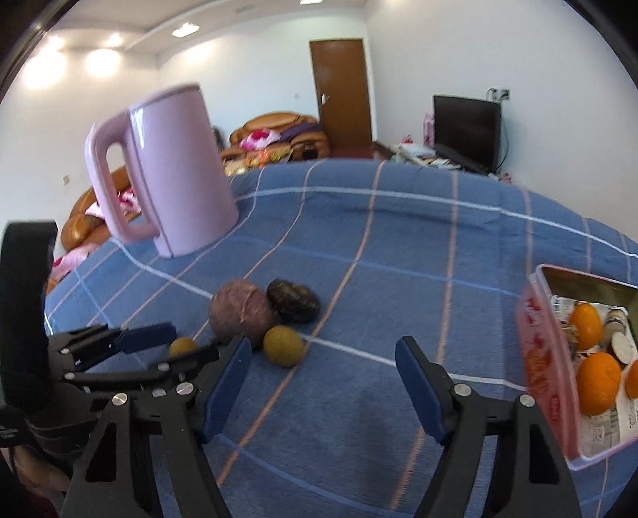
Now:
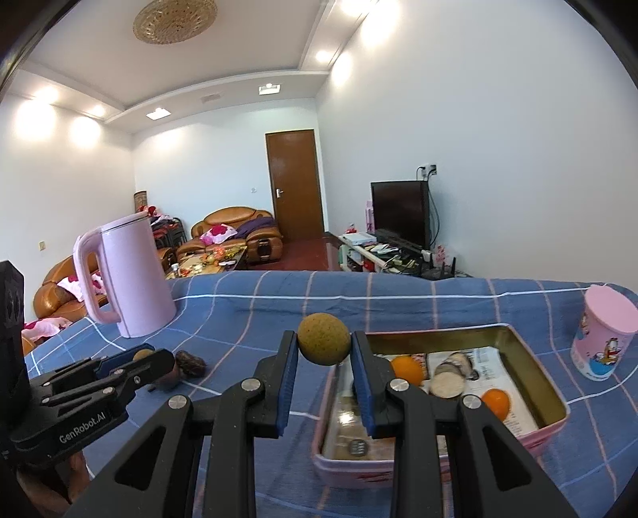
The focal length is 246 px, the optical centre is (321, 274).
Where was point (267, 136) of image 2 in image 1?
[311, 43]
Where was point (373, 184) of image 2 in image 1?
[436, 97]
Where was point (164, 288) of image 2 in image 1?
[223, 182]
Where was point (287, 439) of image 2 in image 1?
hidden
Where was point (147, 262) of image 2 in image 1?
[199, 147]
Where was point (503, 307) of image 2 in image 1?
[633, 268]
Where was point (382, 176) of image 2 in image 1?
[445, 91]
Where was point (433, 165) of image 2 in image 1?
[505, 90]
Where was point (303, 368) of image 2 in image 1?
[472, 304]
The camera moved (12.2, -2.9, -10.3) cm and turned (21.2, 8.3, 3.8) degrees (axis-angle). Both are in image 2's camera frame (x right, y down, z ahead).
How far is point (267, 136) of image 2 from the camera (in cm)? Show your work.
In image 1: (311, 43)
Lens distortion: too large to triangulate
Depth by eye ≈ 380.3 cm
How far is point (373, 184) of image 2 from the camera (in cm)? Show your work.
In image 1: (436, 97)
Lens distortion: too large to triangulate
Depth by eye ≈ 198.1 cm
